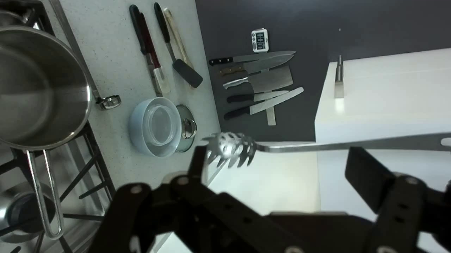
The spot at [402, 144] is 62.5 cm above the work surface.
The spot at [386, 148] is 60.5 cm above the work surface.
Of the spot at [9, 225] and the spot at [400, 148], the spot at [9, 225] is lower.
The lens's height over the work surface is 55.2 cm.
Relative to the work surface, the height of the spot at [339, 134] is 53.9 cm.
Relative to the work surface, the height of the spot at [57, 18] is 0.0 cm.
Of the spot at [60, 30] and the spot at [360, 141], the spot at [360, 141] is higher.
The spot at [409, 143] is 63.4 cm above the work surface.
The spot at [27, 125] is 5.2 cm above the work surface.
